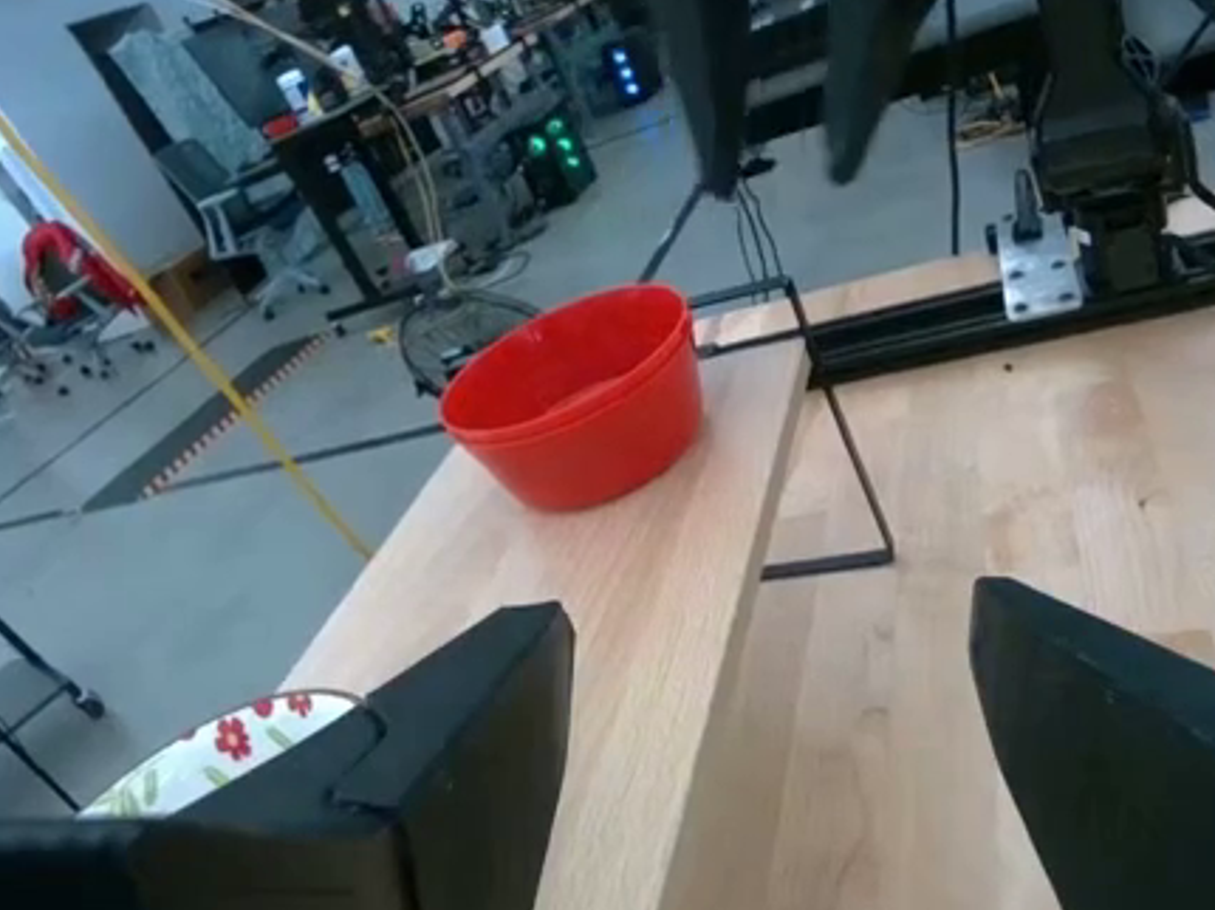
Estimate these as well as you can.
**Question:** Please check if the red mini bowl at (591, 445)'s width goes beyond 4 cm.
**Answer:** Yes.

